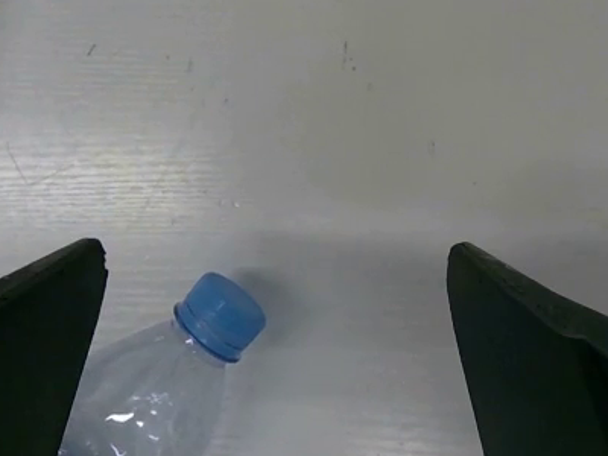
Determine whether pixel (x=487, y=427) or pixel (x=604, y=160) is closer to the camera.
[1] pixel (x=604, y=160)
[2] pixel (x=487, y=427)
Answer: [2]
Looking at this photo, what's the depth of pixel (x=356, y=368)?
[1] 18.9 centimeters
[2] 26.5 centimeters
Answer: [2]
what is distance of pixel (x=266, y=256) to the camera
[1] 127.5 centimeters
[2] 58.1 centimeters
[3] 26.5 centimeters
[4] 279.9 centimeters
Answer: [3]
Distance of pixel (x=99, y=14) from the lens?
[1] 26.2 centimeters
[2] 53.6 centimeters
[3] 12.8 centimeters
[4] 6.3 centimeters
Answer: [1]
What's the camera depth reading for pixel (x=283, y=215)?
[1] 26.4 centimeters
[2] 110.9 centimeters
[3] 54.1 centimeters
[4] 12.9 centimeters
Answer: [1]
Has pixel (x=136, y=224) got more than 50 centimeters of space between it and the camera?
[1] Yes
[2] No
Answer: [2]
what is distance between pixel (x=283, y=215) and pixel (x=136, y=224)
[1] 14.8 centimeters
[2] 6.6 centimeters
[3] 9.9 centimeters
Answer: [2]
